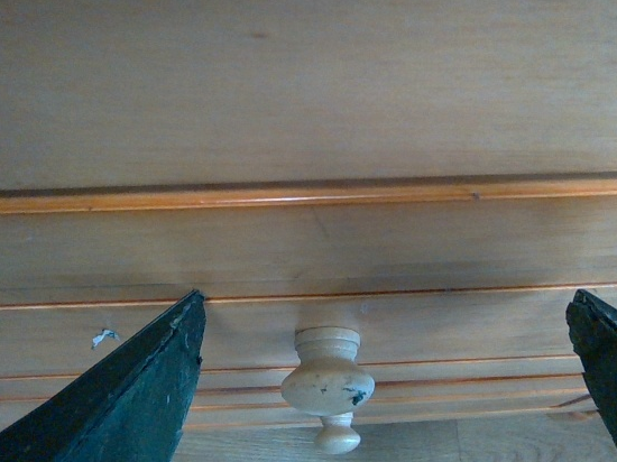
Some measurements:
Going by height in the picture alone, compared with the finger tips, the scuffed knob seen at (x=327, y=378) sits lower.
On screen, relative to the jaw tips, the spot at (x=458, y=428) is lower.
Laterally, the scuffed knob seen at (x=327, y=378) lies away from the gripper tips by 0.4 in left.
